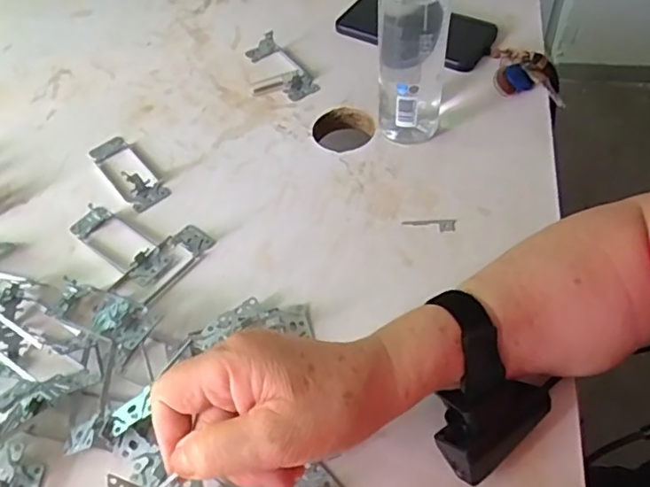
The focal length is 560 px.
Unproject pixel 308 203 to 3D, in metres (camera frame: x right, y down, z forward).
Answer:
(-0.015, -0.035, 0.491)

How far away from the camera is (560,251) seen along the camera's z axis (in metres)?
0.35

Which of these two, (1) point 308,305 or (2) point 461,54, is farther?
(2) point 461,54

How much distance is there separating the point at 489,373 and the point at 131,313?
0.25 metres

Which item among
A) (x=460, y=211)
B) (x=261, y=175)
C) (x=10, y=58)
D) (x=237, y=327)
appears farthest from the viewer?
(x=10, y=58)

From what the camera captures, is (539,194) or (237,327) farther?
(539,194)

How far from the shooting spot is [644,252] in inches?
13.69

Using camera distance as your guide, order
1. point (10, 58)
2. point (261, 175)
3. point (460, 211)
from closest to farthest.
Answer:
point (460, 211), point (261, 175), point (10, 58)

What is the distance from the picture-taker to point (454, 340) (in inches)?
12.38

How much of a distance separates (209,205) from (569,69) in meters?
1.28

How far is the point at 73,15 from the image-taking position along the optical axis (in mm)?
700

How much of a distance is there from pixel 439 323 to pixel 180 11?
544 mm

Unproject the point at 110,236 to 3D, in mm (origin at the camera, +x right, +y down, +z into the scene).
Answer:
(-187, -6, 492)

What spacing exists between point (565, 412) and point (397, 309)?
0.13m

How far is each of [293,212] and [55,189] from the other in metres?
0.23

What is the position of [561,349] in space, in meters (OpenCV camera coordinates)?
(0.143, 0.064, 0.341)

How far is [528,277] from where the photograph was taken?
34.4 centimetres

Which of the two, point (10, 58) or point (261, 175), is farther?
point (10, 58)

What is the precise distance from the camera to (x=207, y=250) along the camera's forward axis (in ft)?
1.55

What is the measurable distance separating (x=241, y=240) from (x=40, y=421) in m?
0.20

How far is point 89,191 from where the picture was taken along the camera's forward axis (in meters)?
0.52

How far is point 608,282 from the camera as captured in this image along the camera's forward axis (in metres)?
0.34

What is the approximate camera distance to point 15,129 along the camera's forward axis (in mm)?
583
